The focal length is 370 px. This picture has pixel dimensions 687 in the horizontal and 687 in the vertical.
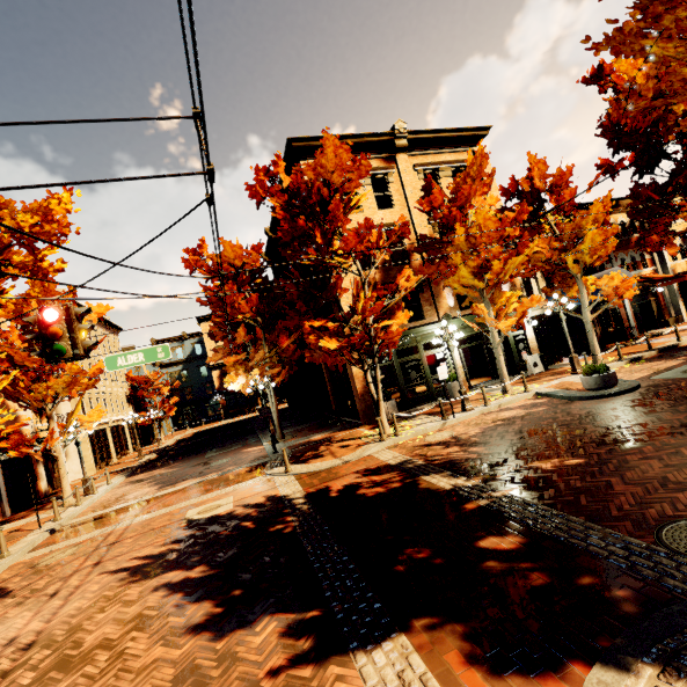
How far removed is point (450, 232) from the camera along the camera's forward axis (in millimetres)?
16266

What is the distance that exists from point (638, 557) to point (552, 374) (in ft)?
50.3

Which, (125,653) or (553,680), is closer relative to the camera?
(553,680)

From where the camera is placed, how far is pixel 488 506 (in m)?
6.47

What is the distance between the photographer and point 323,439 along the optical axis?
16.5 m

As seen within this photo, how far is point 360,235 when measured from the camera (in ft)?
41.3

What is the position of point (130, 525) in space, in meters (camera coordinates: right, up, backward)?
(-6.50, -5.56, -11.30)

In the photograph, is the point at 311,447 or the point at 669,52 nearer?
the point at 669,52

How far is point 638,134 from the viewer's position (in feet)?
67.9

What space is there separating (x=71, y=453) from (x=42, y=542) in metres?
17.4

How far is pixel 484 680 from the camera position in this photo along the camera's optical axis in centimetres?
325

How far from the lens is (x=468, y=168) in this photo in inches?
618

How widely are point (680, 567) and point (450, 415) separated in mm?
10607

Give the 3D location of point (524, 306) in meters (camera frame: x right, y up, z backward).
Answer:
(7.08, 1.45, -14.46)

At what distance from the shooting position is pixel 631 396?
11022mm

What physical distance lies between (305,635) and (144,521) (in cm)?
905

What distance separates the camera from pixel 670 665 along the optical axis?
293cm

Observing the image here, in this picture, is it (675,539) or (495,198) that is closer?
(675,539)

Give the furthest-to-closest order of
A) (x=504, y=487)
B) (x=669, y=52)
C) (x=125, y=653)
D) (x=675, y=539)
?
1. (x=504, y=487)
2. (x=125, y=653)
3. (x=675, y=539)
4. (x=669, y=52)

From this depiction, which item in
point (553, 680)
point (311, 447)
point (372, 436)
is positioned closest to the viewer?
point (553, 680)

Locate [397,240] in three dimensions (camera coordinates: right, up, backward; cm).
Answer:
(284, 535, -1930)

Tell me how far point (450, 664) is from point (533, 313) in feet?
68.0

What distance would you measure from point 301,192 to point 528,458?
1121 cm
